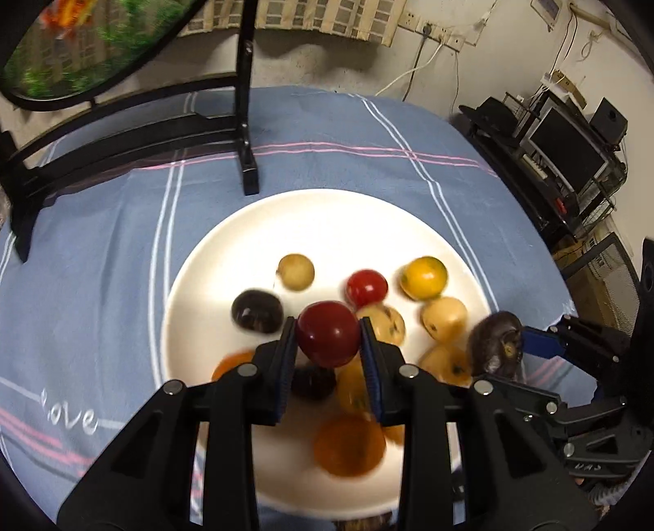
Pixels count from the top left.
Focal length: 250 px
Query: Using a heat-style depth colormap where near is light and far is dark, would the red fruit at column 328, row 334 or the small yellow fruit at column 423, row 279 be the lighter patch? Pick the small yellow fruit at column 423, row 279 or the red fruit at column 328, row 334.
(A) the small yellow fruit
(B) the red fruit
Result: (B)
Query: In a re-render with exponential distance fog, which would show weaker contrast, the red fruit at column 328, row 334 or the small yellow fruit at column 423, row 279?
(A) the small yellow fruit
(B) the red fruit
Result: (A)
